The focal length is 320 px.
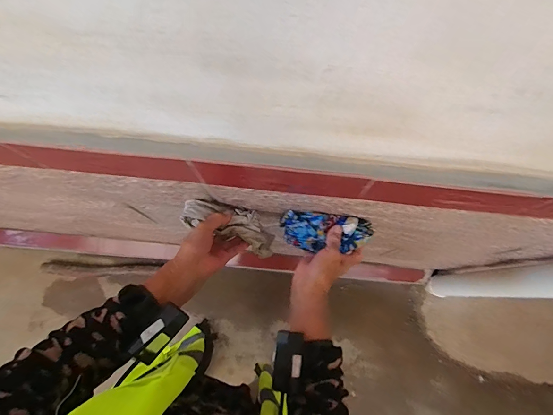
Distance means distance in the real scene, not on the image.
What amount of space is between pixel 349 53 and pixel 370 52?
0.012 m

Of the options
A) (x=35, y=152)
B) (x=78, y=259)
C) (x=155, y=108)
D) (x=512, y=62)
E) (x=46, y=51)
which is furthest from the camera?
(x=78, y=259)

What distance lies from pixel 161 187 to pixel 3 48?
0.266 metres

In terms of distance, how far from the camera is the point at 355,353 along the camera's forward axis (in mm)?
1224

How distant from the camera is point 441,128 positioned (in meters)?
0.257

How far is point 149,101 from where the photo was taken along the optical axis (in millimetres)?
283

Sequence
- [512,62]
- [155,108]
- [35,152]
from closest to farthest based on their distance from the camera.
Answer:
1. [512,62]
2. [155,108]
3. [35,152]

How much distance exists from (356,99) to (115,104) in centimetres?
20.9

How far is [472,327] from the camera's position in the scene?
1.200 meters

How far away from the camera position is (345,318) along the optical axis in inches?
54.27

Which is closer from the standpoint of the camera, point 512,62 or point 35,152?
point 512,62

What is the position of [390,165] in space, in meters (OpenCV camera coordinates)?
(0.120, -0.044, 0.327)

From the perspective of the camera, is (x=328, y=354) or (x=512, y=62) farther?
(x=328, y=354)

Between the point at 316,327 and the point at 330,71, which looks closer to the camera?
the point at 330,71

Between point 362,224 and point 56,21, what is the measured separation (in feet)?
1.464

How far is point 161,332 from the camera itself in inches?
15.27

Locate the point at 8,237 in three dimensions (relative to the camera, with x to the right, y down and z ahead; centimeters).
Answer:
(-103.4, 11.7, 131.2)

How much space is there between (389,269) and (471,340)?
0.416 m

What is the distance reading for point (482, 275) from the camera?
0.918 metres

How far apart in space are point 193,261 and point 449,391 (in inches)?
48.30

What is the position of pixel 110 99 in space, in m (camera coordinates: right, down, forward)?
(-0.142, -0.093, 0.285)

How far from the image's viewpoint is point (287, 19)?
6.82 inches

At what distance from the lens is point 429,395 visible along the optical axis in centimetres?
119.6
